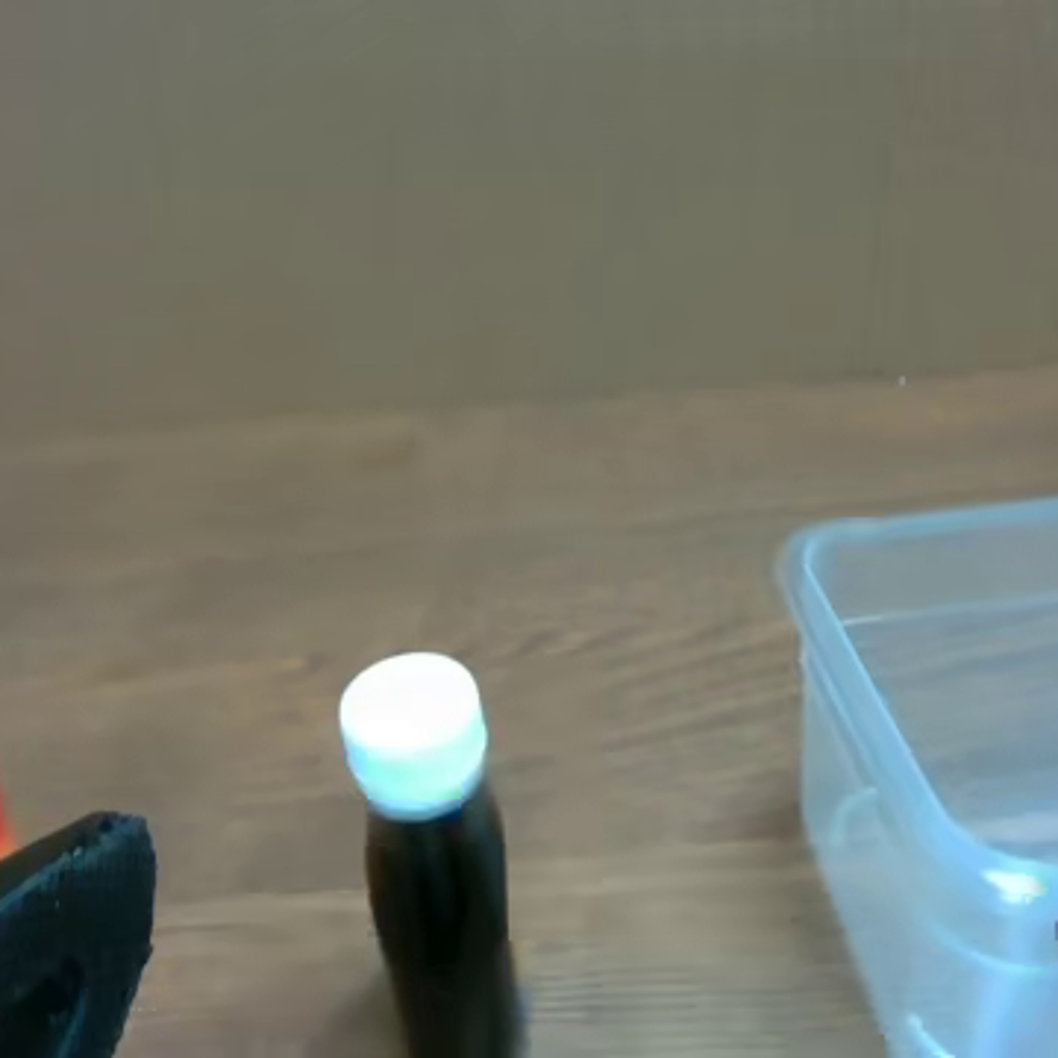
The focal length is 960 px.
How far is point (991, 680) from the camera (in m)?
0.308
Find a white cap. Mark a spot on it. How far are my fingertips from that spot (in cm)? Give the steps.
Where the fingertips would meet: pixel (597, 869), depth ≈ 9.5 cm
White cap: pixel (409, 700), depth ≈ 19.5 cm
Forward = object depth - fingertip depth = 19.5 - 9.5 = 10.0 cm
Right of the fingertips ≈ -3.9 cm
Down from the fingertips ≈ 0.1 cm
Straight-line distance = √(forward² + right² + down²) = √(10.0² + (-3.9)² + 0.1²) = 10.7 cm
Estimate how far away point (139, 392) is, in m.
0.592
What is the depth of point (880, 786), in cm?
20.0
